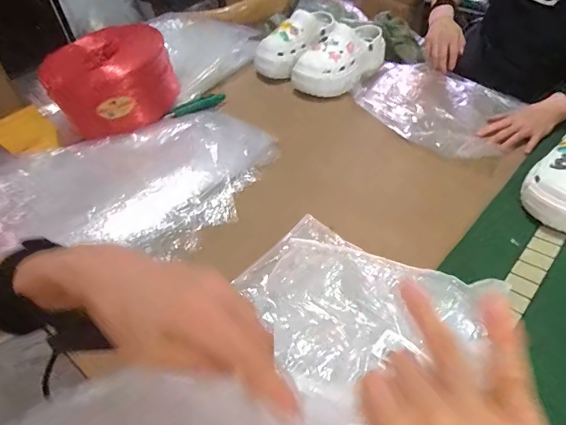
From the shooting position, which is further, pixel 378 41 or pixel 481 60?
pixel 481 60

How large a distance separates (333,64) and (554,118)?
0.468 meters

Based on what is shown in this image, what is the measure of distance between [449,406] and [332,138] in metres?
0.661

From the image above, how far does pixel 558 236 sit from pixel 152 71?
0.775 metres

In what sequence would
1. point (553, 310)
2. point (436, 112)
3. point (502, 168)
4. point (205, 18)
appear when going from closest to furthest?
1. point (553, 310)
2. point (502, 168)
3. point (436, 112)
4. point (205, 18)

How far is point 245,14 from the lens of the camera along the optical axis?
3.853 feet

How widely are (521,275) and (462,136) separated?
1.098 feet

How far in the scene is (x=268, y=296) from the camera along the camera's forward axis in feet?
1.755

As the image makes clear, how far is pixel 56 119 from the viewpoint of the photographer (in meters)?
0.897

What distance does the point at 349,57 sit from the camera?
87.5cm

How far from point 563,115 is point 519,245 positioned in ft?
1.244

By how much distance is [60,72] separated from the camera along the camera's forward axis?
0.737 metres

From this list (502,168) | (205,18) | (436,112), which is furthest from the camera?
(205,18)

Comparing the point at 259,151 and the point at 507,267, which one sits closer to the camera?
the point at 507,267

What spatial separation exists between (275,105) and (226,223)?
14.39 inches

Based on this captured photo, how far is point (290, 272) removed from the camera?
555 millimetres

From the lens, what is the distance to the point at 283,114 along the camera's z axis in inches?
33.86

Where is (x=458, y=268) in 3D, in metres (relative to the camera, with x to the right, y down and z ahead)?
(0.259, 0.083, 0.568)

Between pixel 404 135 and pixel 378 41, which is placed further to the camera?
pixel 378 41

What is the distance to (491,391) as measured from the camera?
171 mm

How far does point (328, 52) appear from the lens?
852 millimetres

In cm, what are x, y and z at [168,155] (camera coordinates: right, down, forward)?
(-21.1, -10.6, 70.8)

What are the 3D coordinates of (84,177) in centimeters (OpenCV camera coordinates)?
(-35.9, -6.3, 69.7)
